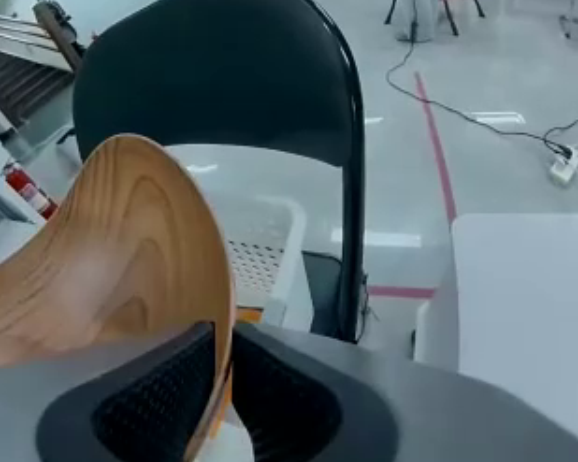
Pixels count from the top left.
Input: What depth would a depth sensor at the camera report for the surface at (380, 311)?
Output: about 78.5 centimeters
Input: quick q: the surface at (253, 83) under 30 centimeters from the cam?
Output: yep
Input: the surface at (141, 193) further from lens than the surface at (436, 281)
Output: nope
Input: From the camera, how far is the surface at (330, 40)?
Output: about 21.0 centimeters
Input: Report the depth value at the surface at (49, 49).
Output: about 270.2 centimeters
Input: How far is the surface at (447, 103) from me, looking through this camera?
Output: about 119.9 centimeters
